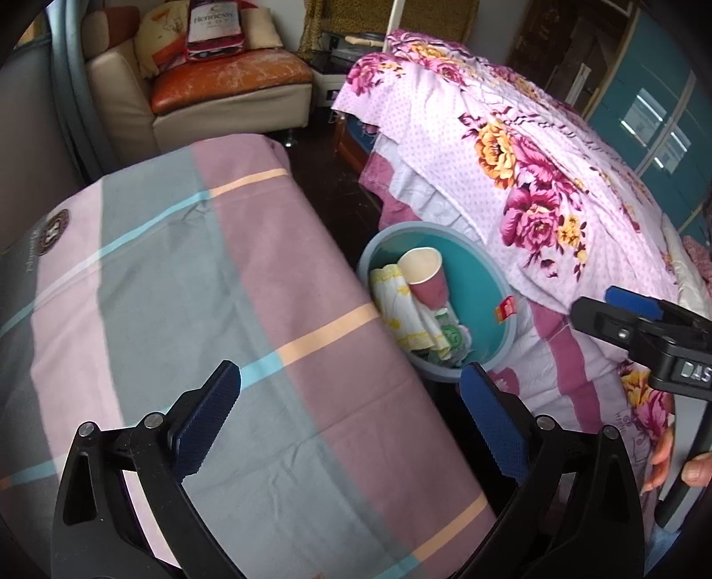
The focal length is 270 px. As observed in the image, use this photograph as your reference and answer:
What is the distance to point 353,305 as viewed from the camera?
242 millimetres

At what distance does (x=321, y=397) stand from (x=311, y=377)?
1.8 cm

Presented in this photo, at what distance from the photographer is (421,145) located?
47.2cm

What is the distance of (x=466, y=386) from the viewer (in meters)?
0.104

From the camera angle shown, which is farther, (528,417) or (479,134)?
(479,134)

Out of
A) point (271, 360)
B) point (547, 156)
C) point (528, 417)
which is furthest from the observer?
point (547, 156)

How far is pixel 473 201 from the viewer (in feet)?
1.426

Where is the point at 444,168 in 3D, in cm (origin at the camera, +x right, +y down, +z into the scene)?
(18.1, -23.0, 45.8)

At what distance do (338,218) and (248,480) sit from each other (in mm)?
927

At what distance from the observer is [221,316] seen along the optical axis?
21.4 cm

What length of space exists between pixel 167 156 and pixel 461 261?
49.2 centimetres

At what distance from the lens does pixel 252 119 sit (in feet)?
2.886

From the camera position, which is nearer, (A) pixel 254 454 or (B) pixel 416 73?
(A) pixel 254 454

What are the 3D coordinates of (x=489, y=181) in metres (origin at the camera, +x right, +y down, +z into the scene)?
(0.236, -0.183, 0.389)

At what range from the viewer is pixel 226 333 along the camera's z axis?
0.209 metres

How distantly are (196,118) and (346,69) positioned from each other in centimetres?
93.5

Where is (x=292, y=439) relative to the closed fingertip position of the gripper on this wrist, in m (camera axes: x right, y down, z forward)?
(-0.041, 0.076, 0.048)

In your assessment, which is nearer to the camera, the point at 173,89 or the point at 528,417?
the point at 528,417

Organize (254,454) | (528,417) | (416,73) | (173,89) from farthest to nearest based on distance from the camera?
1. (173,89)
2. (416,73)
3. (254,454)
4. (528,417)

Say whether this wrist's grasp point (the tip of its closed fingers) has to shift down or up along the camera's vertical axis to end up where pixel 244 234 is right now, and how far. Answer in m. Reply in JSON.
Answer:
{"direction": "up", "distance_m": 0.090}

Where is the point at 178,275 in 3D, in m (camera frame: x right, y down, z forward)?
(-0.163, -0.014, 0.224)

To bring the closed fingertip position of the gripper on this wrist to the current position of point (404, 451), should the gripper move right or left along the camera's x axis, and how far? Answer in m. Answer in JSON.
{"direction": "right", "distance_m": 0.044}

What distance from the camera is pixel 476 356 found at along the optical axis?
382mm

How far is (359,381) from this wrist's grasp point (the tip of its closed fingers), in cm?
8.9

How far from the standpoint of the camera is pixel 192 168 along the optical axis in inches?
11.73

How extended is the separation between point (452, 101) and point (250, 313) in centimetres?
52.0

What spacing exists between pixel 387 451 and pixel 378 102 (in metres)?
0.663
